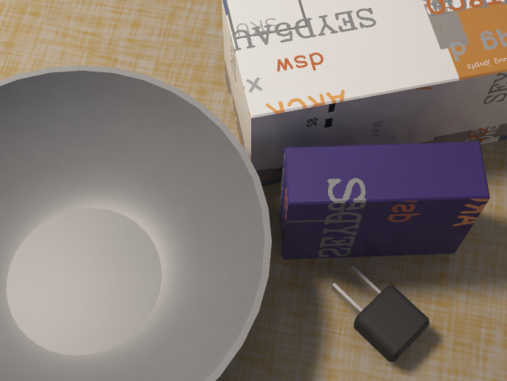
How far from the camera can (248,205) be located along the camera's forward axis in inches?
14.19

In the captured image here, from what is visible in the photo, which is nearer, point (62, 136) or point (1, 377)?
point (1, 377)

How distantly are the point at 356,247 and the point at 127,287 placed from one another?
0.364ft

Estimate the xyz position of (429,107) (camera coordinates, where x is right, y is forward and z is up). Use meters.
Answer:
(0.082, 0.373, 0.038)

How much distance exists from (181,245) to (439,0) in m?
0.169

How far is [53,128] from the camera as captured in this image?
0.396 m

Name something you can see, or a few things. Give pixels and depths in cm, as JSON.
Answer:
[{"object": "plug", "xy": [386, 318], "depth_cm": 36.6}]

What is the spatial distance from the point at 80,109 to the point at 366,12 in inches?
5.71

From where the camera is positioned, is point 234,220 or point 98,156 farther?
point 98,156

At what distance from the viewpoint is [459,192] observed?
337 mm

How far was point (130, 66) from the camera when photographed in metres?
0.443

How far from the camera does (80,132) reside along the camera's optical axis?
0.398 m

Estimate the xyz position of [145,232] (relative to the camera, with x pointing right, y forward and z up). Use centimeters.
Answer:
(-5.4, 39.7, -2.1)

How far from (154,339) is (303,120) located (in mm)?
122

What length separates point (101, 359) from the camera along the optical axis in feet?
1.211

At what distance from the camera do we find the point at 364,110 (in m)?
0.362

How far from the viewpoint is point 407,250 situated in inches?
15.33

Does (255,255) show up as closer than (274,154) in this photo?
Yes
